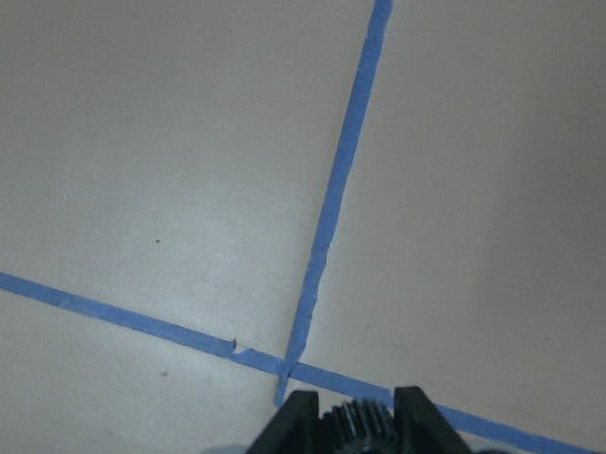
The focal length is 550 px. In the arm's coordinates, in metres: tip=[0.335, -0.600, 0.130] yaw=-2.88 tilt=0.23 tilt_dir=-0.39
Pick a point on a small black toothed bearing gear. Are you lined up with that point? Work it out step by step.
Small black toothed bearing gear: pixel (355, 442)
Going straight down, the gripper lands at: (382, 332)
Gap right in the picture ≈ 0.004 m
Gap up in the picture ≈ 0.004 m
Picture right, in the arm's axes = (cos(yaw), sin(yaw)) = (cos(-2.88), sin(-2.88)) = (-0.966, -0.259)
Picture up, in the arm's axes = (-sin(yaw), cos(yaw)) = (0.259, -0.966)
Move = gap right × picture right + gap up × picture up = 0.004 × (-0.966, -0.259) + 0.004 × (0.259, -0.966) = (-0.003, -0.005) m
New position = tip + move = (0.335, -0.600) + (-0.003, -0.005) = (0.332, -0.605) m
Distance to move = √((-0.003)² + (-0.005)²) = 0.006 m
Lined up (within 0.02 m)? 0.006 < 0.02, so yes
